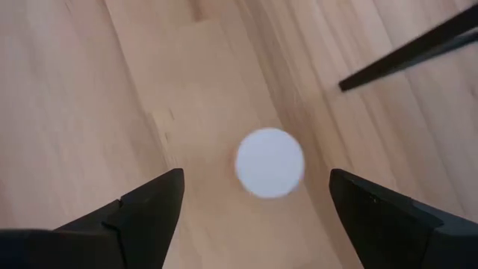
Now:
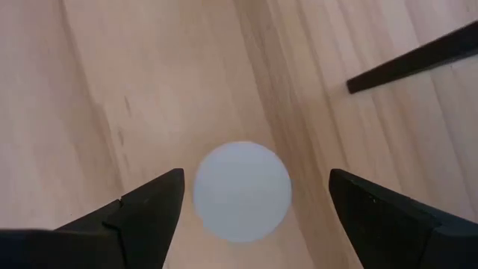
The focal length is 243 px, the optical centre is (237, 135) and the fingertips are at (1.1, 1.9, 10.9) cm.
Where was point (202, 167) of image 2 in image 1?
[239, 154]
